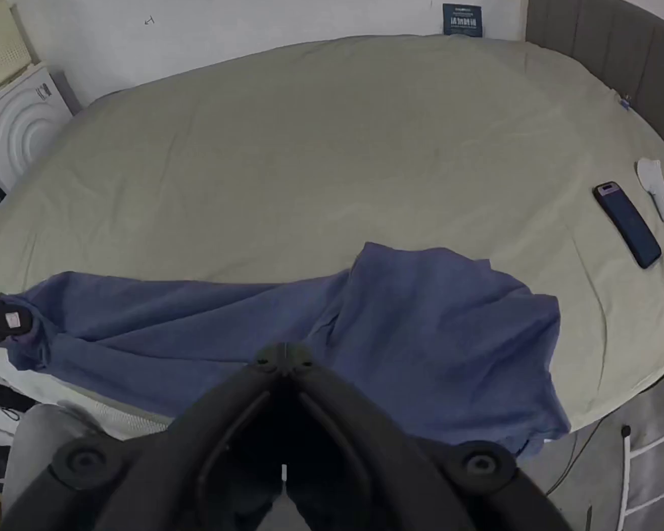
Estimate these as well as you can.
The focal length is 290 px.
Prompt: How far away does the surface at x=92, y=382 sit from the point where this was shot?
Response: Roughly 21.1 cm from the viewpoint.

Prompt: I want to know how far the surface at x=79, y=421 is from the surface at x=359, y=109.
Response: Roughly 66.7 cm.

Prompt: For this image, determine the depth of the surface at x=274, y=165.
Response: I'd estimate 40.0 cm.

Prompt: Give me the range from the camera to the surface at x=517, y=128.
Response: About 40.3 cm from the camera.

